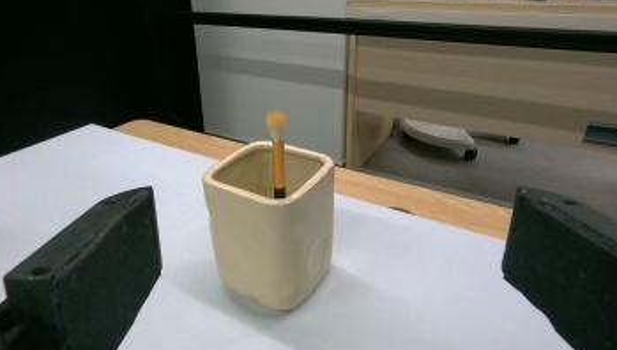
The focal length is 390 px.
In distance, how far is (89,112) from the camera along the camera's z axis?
1.46 m

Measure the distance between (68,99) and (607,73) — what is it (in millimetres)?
1746

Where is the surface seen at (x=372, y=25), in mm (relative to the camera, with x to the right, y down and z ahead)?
(174, -410, 1060)

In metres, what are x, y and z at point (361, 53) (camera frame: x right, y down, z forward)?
(0.197, -0.453, 1.448)

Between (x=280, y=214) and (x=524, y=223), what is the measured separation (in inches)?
6.95

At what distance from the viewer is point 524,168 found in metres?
1.78

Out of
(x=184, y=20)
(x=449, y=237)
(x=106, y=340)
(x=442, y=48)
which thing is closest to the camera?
(x=106, y=340)

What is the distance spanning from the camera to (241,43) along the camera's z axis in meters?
1.66

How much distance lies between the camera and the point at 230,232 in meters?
0.28

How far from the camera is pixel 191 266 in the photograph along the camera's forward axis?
348 mm

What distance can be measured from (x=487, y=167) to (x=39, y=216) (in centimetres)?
179.3

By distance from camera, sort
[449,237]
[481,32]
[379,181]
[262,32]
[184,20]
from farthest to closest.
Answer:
1. [262,32]
2. [184,20]
3. [481,32]
4. [379,181]
5. [449,237]

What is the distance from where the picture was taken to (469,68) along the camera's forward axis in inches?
50.38

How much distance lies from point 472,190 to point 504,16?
2.458 ft

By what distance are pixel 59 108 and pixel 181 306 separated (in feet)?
4.50

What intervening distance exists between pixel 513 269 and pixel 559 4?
4.298ft

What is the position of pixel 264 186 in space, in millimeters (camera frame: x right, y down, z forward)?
(-40, 10, 341)

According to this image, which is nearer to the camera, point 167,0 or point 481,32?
point 481,32

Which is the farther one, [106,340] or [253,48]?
[253,48]

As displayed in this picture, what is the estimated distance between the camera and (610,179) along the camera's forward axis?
66.60 inches

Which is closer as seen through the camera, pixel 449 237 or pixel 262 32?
pixel 449 237

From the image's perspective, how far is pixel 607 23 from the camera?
1.00 meters

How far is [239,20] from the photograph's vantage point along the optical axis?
4.129 feet
